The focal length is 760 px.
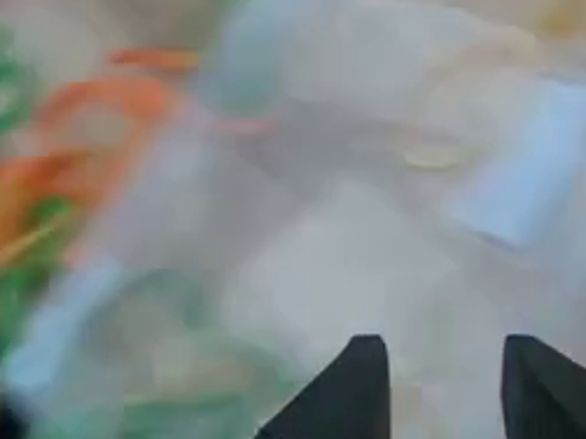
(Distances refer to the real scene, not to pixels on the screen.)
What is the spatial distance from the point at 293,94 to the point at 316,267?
0.200 feet

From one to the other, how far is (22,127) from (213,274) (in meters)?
0.13

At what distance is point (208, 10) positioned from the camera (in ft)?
0.93

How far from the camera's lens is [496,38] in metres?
0.21

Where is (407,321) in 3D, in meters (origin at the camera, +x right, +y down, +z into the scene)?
(0.030, 0.026, 0.191)

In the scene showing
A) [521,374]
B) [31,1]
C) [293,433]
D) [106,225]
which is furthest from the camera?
[31,1]

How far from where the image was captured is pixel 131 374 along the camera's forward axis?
0.775 feet

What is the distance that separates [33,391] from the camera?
0.841ft

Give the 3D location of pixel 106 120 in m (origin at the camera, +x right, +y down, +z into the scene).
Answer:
(-0.068, -0.037, 0.291)

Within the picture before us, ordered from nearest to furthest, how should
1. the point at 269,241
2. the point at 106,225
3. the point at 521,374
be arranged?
1. the point at 521,374
2. the point at 269,241
3. the point at 106,225

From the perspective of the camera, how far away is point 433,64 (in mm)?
216

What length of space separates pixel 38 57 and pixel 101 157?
76mm

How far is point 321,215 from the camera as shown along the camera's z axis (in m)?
0.22

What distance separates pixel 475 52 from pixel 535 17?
1.9 cm

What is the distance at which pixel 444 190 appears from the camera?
0.20 m

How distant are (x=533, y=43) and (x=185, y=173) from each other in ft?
0.39

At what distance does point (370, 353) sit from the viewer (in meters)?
0.10

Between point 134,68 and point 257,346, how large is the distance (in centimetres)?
13.1

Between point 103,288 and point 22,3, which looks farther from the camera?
point 22,3

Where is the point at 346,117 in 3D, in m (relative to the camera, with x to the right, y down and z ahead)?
(0.017, -0.030, 0.227)

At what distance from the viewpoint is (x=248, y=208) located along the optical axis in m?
0.24

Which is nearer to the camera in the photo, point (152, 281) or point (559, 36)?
point (559, 36)

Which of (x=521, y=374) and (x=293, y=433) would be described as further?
(x=521, y=374)
